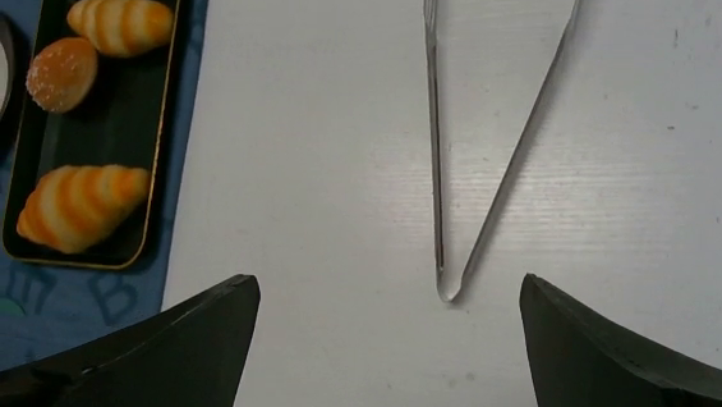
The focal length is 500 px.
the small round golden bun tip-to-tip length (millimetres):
81
